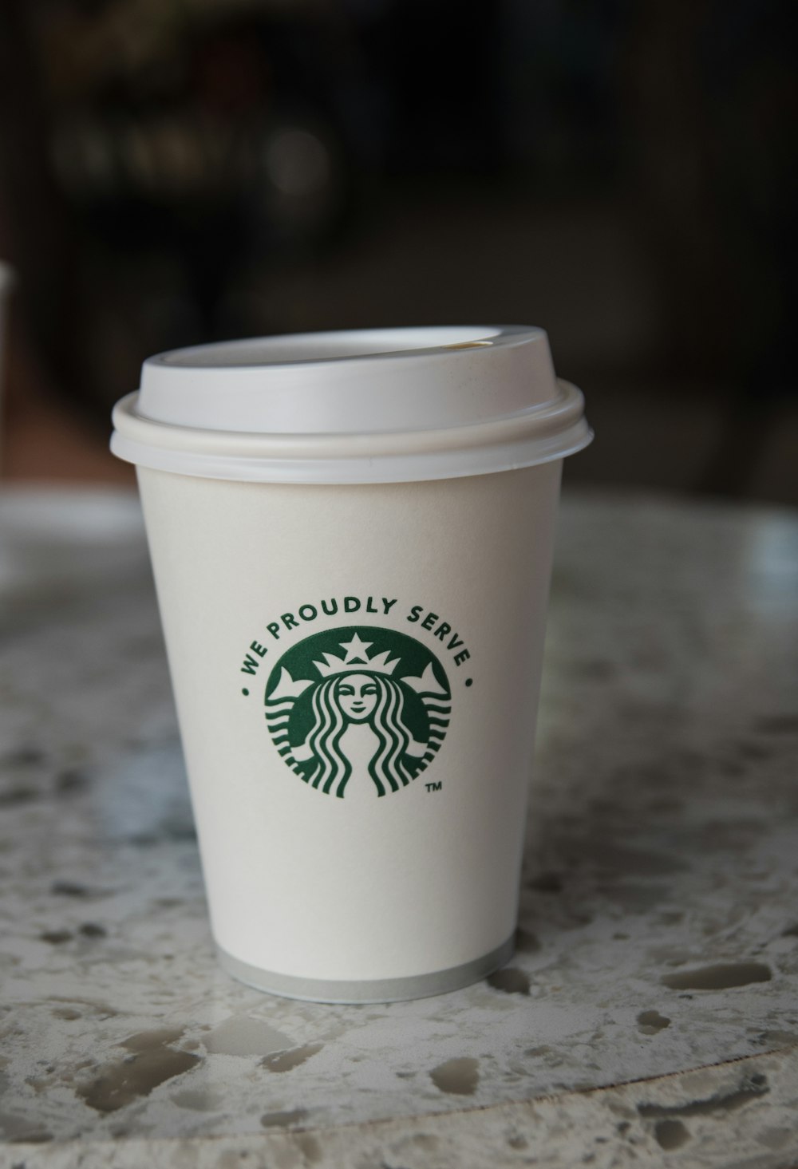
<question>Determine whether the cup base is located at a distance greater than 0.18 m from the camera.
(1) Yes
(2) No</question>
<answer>1</answer>
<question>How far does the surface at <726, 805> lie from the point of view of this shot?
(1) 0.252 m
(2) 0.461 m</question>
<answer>2</answer>
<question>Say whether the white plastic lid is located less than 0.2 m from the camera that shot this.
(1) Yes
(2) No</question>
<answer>2</answer>
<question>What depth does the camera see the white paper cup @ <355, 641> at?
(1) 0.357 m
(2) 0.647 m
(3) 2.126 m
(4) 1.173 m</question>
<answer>1</answer>
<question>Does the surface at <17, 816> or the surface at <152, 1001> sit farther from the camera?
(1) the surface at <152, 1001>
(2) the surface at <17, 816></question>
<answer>2</answer>
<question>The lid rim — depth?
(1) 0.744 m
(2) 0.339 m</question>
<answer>2</answer>
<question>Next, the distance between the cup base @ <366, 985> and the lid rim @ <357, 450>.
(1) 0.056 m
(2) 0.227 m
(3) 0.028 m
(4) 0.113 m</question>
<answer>4</answer>
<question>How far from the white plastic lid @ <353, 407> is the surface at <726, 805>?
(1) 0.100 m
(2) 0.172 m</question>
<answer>2</answer>
